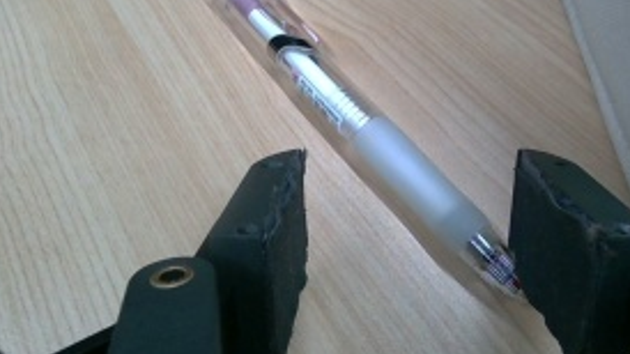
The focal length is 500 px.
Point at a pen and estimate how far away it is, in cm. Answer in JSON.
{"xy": [440, 214], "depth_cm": 11.2}
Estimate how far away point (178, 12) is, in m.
0.17
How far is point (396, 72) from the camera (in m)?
0.15
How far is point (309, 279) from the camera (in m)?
0.11
